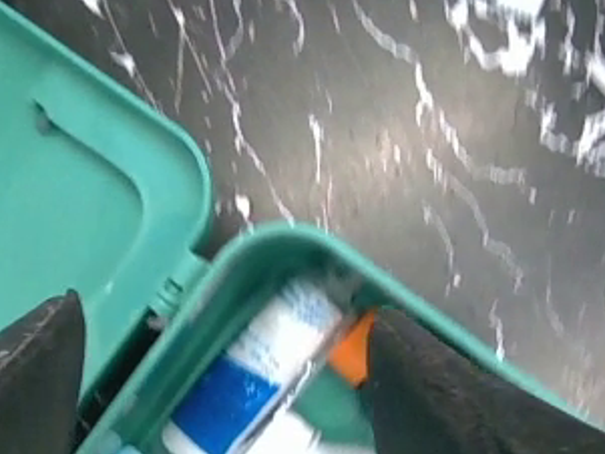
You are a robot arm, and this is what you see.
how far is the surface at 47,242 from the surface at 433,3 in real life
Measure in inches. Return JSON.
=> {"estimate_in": 7.7}
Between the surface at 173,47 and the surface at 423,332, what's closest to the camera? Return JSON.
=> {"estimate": "surface at 423,332"}
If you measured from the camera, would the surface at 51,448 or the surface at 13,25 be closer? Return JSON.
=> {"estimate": "surface at 51,448"}
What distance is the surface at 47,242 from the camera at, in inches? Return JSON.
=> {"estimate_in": 10.2}
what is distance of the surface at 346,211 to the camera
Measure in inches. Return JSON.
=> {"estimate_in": 13.4}
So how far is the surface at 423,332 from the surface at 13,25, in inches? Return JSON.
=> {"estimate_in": 7.8}
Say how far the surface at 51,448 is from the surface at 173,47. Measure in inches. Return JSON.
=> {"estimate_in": 10.0}
